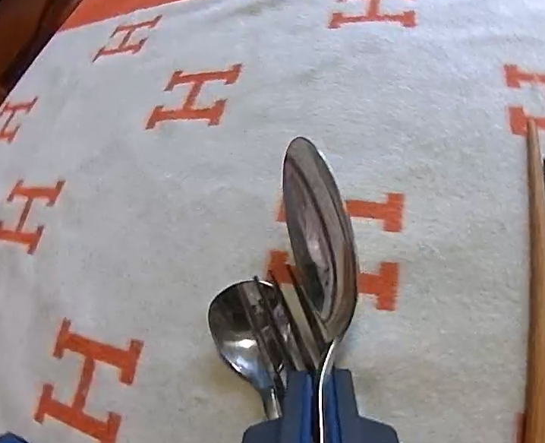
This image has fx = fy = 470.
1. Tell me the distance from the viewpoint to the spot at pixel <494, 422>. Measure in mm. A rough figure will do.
Roughly 112 mm.
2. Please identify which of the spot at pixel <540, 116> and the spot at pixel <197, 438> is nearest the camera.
The spot at pixel <197, 438>.
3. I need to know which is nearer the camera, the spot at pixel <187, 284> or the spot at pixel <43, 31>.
The spot at pixel <187, 284>.
